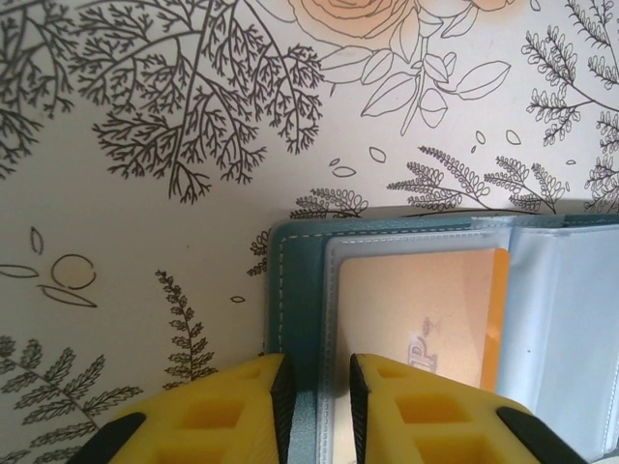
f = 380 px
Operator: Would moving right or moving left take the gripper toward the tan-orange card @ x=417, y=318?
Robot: right
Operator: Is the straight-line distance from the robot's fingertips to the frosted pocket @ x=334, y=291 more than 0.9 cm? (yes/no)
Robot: yes
